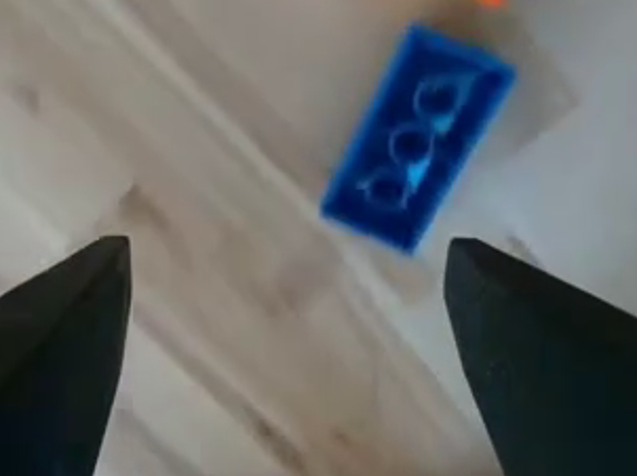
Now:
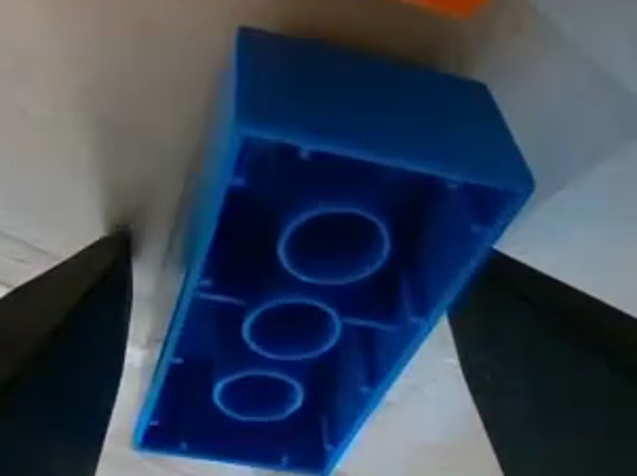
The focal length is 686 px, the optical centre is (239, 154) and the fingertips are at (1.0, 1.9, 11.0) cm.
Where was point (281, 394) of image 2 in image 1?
[395, 201]
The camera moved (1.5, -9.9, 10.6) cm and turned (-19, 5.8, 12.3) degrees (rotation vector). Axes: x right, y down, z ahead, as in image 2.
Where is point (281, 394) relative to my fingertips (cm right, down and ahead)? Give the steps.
Match in image 1: (395, 201)
Lens distortion: small
Corrected for the turn = (395, 201) rotated by (19, -5.8, -12.3) degrees = (310, -56)
Disparity in y = -56 - 394 = -450 px
Pixels from centre = -56 - 154 = -210 px
Depth = (focal length × move down - pixels from centre × move ahead) / disparity = (686 × (-9.9) - (-210) × 10.6) / (-450) = (-6791.4 - (-2226)) / (-450) = -4565.4 / (-450) = 10.1 cm
Right of the camera = (x - centre x) × depth / focal length = (281 - 239) × 10.1 / 686 = 0.6 cm
Down from the camera = (y - centre y) × depth / focal length = (394 - 154) × 10.1 / 686 = 3.5 cm
From the fingertips = (right, down, depth) - fingertips = (0.6, 3.5, 10.1) - (1.0, 1.9, 11.0) = (-0.4, 1.6, -0.9) cm
If I closed now, would that point be between the fingertips? maybe
